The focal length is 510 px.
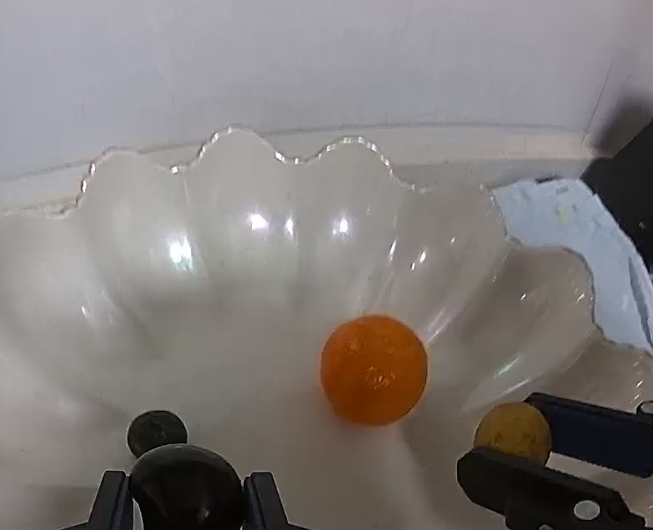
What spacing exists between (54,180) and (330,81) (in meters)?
0.153

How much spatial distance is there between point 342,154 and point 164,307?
0.118 m

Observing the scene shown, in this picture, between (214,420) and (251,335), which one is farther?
(251,335)

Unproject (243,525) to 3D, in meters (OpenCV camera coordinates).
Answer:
(-0.017, 0.061, 0.109)

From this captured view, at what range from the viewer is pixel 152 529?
0.314ft

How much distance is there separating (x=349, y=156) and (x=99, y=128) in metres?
0.123

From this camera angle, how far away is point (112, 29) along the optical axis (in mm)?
192

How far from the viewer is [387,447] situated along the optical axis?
0.670ft

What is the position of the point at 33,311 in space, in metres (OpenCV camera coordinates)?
(-0.113, 0.016, 0.175)

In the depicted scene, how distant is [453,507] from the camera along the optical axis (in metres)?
0.189

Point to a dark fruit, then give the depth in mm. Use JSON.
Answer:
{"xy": [188, 511], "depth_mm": 97}

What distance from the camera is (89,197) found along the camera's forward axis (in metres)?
0.203

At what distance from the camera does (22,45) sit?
17.4 cm

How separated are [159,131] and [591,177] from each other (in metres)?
0.376

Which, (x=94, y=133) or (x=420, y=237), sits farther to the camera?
(x=420, y=237)

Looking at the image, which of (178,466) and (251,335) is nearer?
(178,466)

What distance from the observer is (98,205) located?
205 mm

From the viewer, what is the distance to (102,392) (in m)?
0.188
